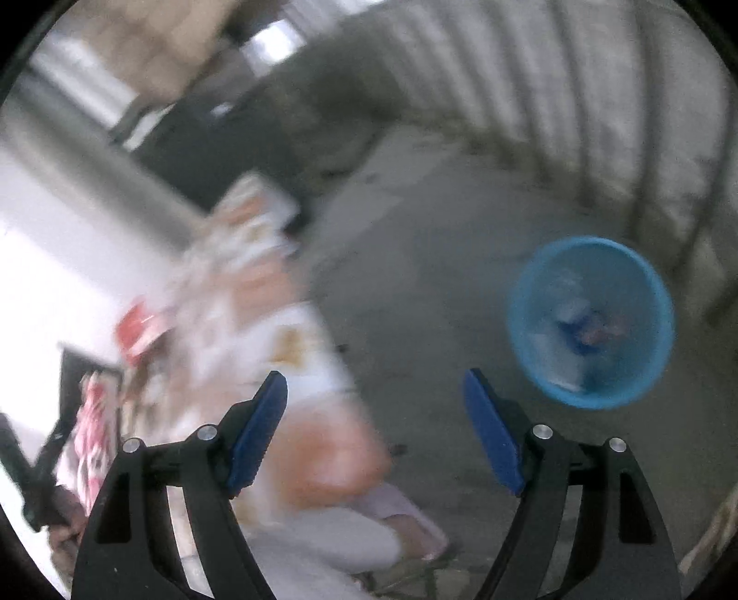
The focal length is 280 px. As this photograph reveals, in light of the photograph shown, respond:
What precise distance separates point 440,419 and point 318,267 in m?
0.645

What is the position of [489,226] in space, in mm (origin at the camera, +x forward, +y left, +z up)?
(683, -308, 201)

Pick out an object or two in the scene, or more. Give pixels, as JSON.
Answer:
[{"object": "basket", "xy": [591, 323]}]

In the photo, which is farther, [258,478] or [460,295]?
[460,295]

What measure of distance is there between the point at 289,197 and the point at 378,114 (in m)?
0.633

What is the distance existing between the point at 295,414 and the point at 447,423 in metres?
0.455

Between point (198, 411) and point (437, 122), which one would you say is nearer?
point (198, 411)

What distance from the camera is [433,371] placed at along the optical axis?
0.604 meters

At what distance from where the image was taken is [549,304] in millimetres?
367

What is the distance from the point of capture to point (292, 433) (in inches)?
6.47

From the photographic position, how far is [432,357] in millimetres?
620

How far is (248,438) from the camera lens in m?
0.074

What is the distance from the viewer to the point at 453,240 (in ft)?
2.384

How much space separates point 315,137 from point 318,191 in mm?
439

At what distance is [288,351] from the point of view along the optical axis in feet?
0.668

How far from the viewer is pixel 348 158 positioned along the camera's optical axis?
1111 millimetres

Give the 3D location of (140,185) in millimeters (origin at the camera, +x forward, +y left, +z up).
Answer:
(662, 781, 399)

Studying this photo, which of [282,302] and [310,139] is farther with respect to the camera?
[310,139]
